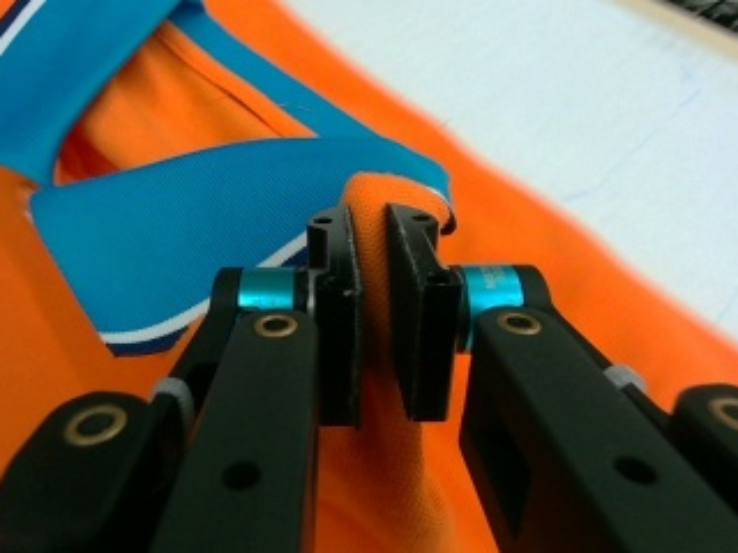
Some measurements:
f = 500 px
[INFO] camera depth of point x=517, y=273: 9cm
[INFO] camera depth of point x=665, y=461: 5cm
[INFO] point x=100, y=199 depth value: 12cm
